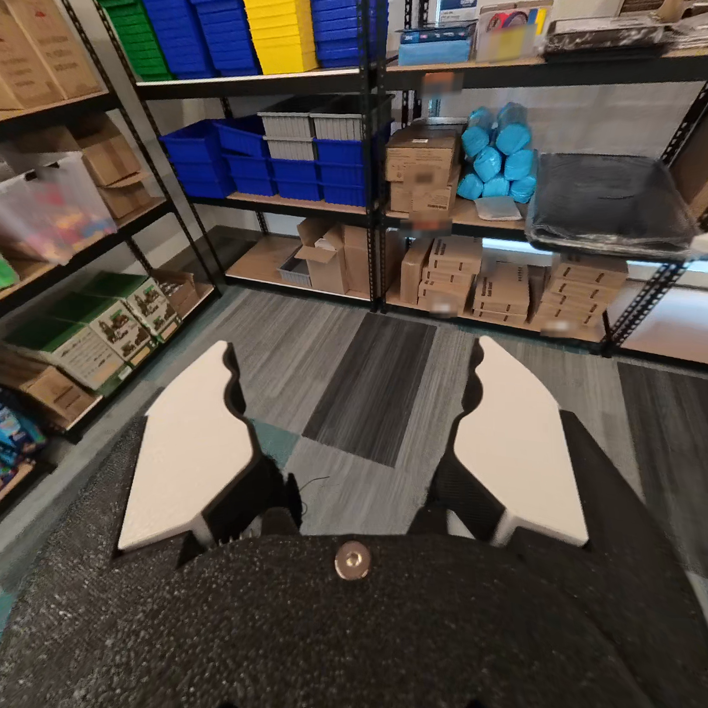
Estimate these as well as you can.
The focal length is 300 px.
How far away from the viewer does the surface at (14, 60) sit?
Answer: 1079 mm
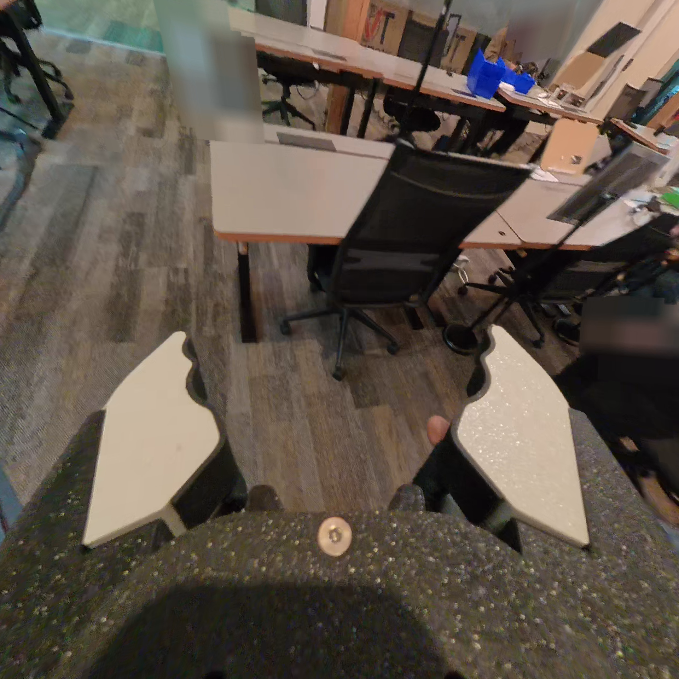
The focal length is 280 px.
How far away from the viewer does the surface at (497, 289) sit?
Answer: 2015 mm
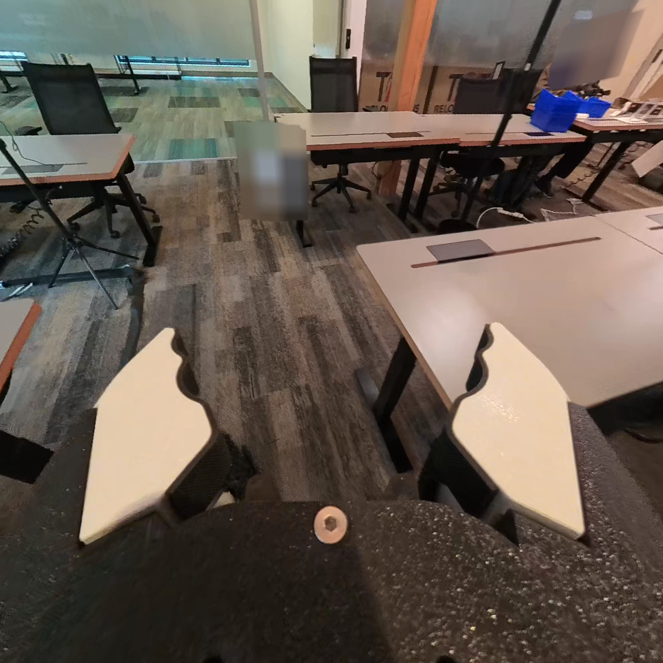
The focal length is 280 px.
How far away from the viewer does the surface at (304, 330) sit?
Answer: 1775 mm
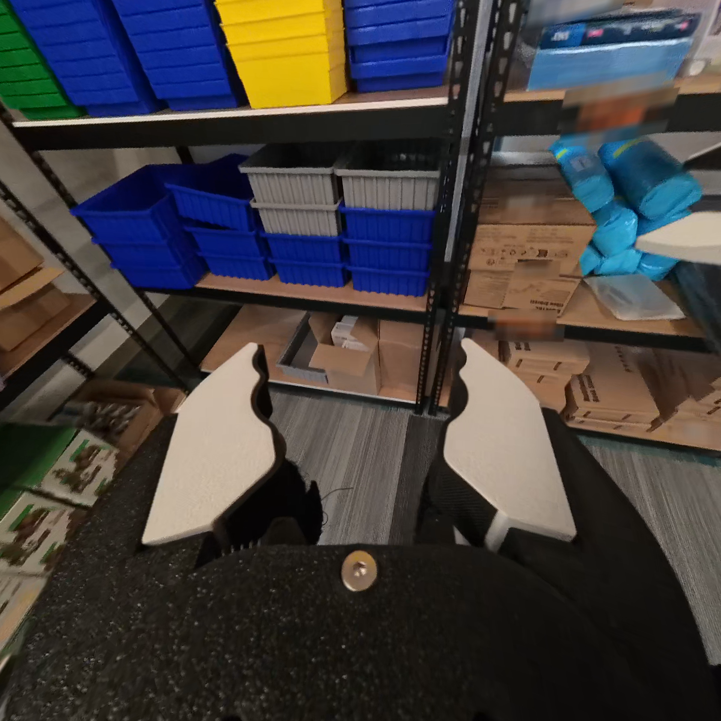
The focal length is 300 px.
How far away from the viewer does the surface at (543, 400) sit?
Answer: 1178 mm
